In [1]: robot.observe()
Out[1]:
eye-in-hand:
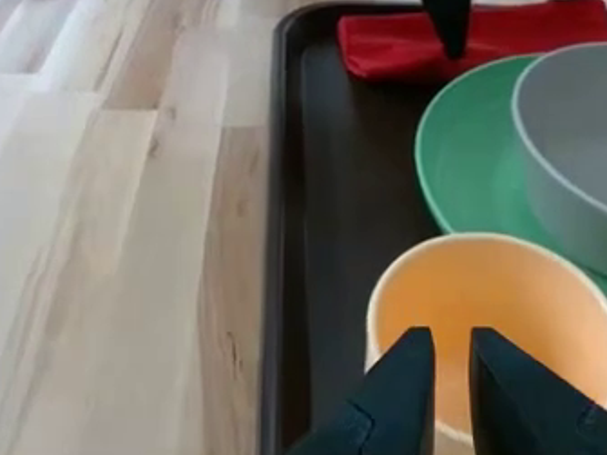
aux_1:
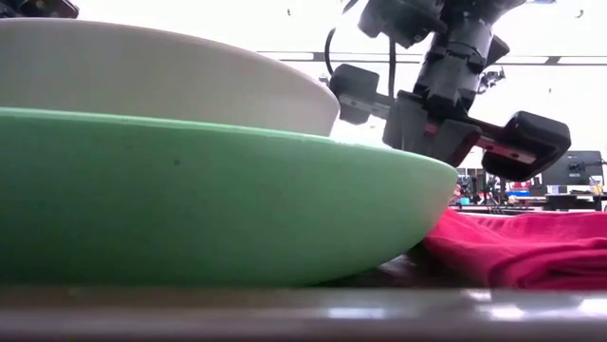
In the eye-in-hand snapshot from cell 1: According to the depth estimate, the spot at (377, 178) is 377 mm from the camera.
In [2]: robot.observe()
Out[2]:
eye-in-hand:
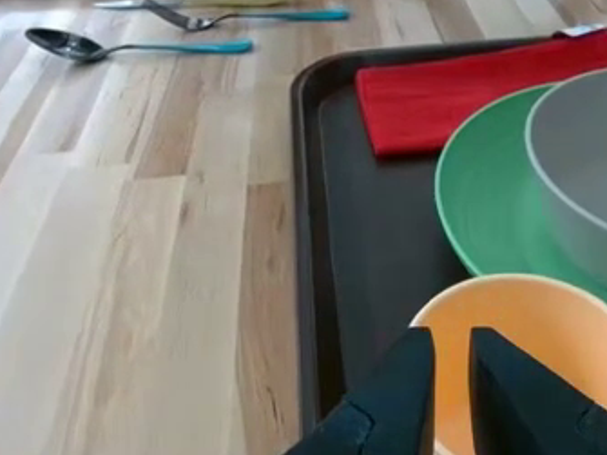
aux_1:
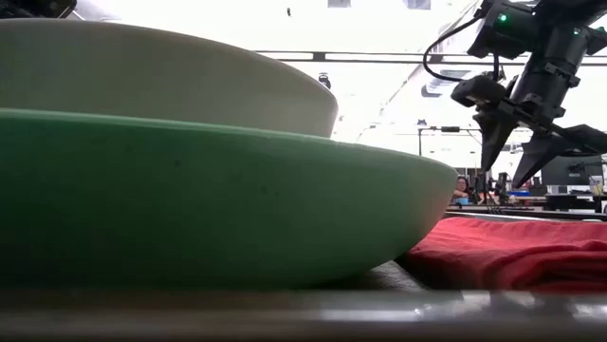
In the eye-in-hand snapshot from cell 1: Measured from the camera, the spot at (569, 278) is 202 mm away.
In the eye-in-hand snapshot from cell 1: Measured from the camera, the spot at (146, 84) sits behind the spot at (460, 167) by 105 mm.
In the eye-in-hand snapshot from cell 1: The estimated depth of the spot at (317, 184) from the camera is 374 mm.
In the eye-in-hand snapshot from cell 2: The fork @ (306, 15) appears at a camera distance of 633 mm.
